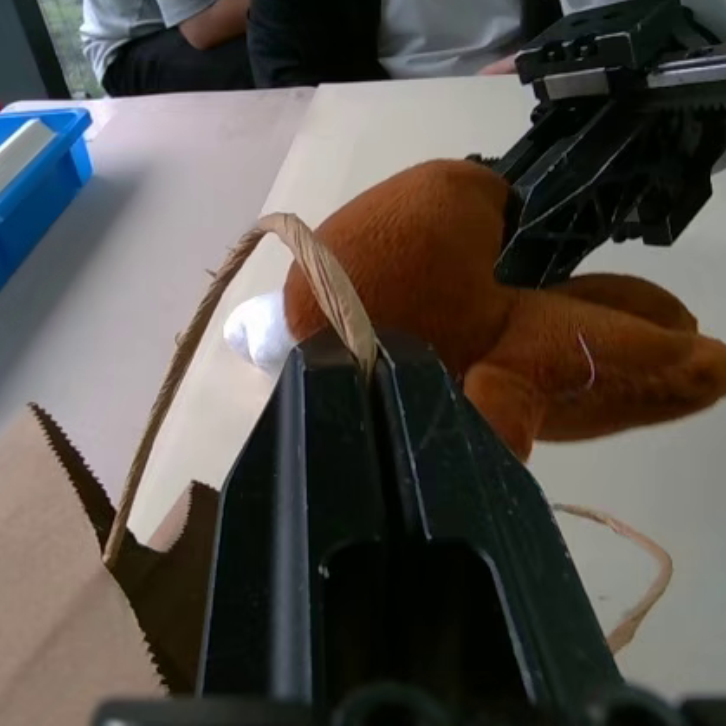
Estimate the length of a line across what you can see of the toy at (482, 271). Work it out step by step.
Physical span ≈ 8.3 cm
Opposite edges: (384, 182), (647, 423)
Apparent span = √((647 − 384)² + (423 − 182)²) = 357 px
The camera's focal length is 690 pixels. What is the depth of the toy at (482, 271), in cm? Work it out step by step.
Depth = focal length × physical span ÷ apparent span = 690 × 8.3 ÷ 357 = 16.0 cm
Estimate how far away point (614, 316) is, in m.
0.155
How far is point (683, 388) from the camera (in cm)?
15.2
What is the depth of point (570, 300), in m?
0.159
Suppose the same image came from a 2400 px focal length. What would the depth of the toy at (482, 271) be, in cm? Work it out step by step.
Depth = focal length × physical span ÷ apparent span = 2400 × 8.3 ÷ 357 = 55.8 cm
